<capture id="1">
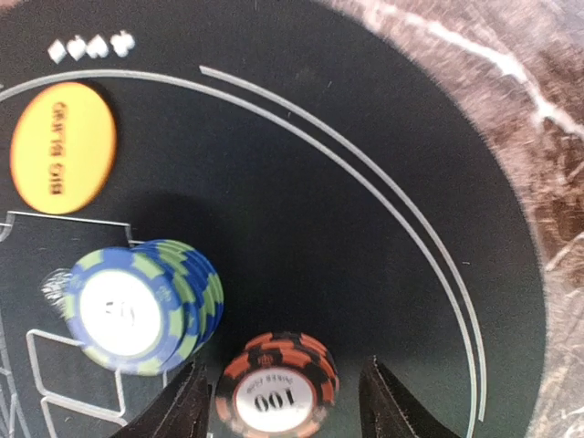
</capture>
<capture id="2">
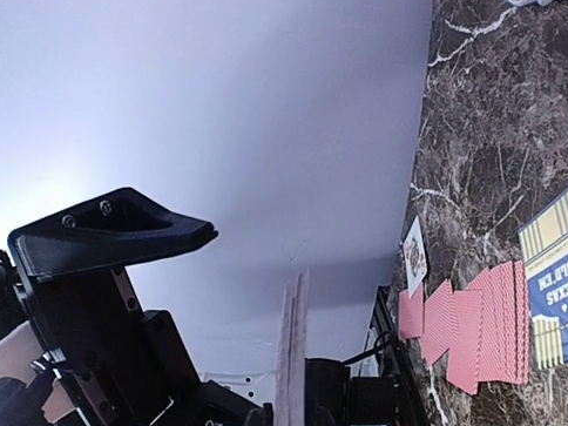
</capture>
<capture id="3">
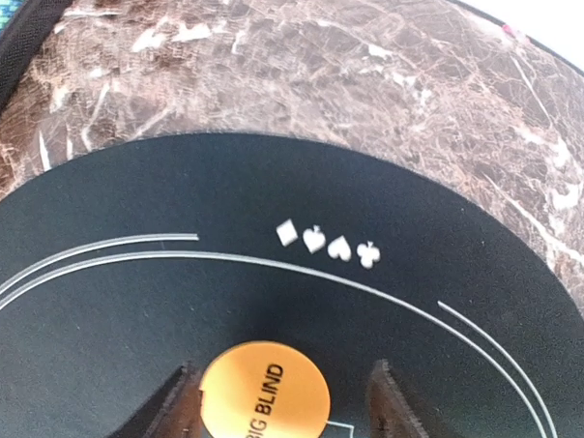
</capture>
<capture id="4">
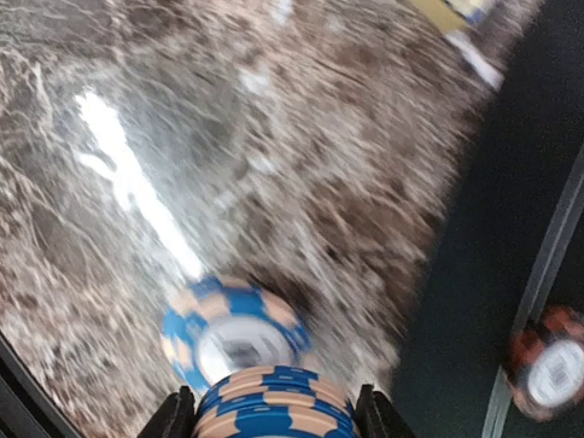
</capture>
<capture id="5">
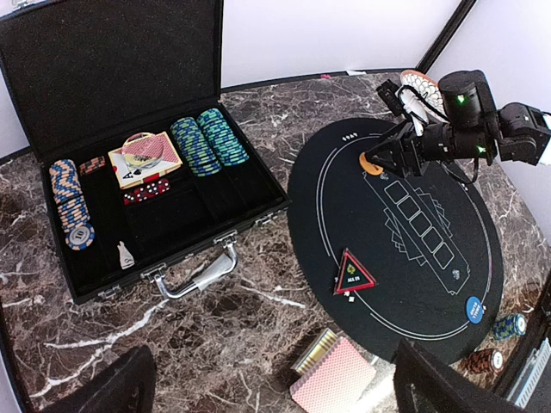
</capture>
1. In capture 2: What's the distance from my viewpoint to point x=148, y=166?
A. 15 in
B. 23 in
B
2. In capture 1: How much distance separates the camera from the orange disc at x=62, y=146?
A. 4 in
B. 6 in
A
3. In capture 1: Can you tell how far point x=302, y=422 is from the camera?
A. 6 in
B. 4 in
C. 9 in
B
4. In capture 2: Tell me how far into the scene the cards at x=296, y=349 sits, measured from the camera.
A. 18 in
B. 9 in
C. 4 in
C
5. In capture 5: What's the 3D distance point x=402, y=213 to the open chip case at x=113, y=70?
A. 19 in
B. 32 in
A
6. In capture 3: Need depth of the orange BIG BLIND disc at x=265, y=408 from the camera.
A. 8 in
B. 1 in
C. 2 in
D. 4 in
D
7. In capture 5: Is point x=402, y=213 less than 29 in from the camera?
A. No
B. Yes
B
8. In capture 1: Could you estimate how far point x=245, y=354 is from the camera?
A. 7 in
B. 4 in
B
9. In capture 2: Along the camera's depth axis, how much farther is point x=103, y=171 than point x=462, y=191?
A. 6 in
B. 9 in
B
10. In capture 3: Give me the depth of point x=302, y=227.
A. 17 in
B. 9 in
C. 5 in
C
